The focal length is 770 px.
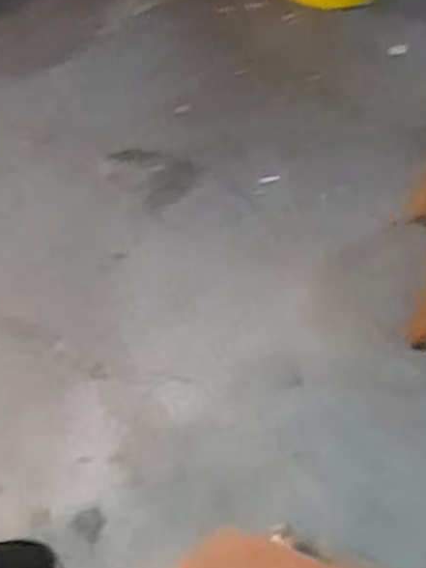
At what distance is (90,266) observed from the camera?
1.47m

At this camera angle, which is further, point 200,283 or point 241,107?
point 241,107

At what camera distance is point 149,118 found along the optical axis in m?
1.57

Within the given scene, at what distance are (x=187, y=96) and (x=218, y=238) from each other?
32.4 cm

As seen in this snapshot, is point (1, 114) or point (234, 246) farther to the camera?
point (1, 114)

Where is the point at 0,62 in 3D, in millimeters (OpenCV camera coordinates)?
(-452, -473, 1686)

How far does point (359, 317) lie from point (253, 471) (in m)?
0.33

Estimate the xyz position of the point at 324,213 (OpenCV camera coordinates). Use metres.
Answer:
(0.212, -0.135, 1.462)

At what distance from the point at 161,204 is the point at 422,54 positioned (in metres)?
0.62

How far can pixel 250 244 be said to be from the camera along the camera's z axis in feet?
4.78

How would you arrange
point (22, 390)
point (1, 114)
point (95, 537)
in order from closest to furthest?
point (95, 537) < point (22, 390) < point (1, 114)

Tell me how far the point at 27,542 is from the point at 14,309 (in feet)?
1.44

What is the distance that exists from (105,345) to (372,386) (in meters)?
0.46

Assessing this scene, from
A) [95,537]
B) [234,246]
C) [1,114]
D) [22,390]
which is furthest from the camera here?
[1,114]

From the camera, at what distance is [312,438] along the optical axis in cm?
124.1

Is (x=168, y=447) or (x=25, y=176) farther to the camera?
(x=25, y=176)

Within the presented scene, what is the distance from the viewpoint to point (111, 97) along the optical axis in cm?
157.4

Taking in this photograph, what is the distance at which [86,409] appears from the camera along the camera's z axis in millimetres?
1280

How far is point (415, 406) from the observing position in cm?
124.4

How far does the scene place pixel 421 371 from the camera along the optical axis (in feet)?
4.17

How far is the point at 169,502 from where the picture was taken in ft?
3.94

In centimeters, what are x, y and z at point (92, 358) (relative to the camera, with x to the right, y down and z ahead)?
(-20.4, 12.7, 132.9)

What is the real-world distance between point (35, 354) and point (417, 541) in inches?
27.64
